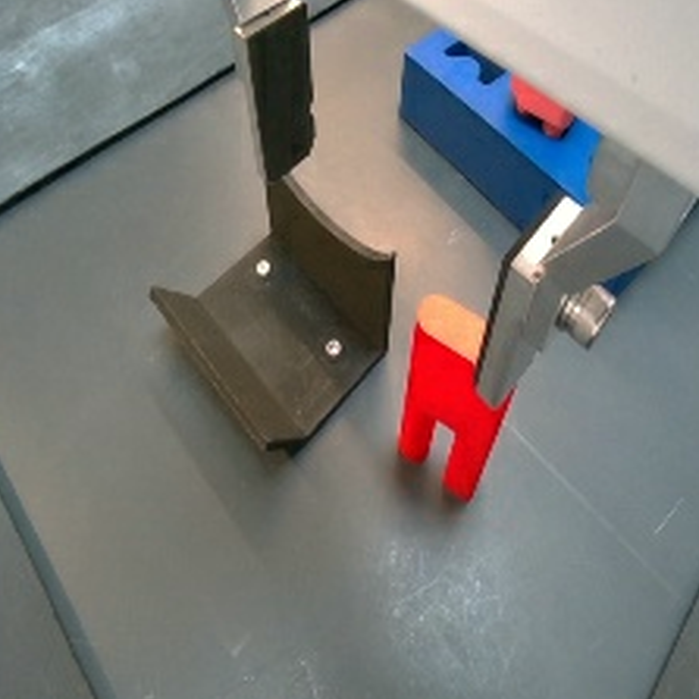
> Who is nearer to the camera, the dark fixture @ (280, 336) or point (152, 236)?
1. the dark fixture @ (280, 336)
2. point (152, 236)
1
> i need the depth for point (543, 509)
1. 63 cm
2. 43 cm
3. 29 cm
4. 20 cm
3
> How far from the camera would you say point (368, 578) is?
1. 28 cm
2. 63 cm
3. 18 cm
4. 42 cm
1
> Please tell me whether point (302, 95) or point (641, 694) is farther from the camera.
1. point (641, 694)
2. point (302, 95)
1
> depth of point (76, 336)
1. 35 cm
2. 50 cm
1
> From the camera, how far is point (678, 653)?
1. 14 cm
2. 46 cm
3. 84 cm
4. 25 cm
4
